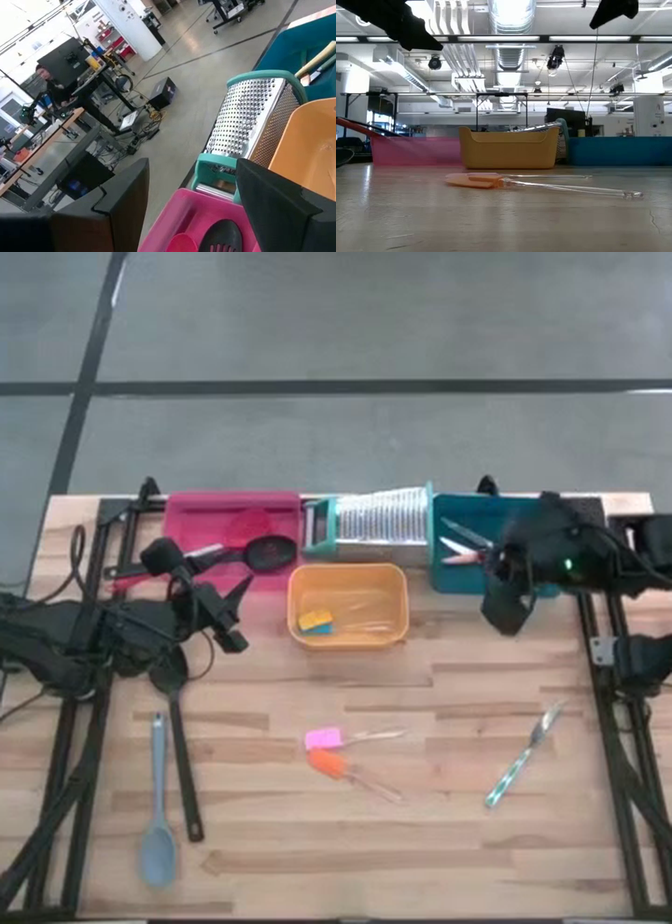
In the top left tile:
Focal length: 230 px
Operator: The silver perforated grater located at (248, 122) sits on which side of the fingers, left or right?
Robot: Right
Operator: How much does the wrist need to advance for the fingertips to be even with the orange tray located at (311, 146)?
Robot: 23.7 centimeters
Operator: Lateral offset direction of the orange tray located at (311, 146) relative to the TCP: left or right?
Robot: Right
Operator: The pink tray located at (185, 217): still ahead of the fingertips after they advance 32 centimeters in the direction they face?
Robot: No
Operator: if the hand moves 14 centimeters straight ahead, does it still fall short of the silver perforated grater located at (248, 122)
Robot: Yes
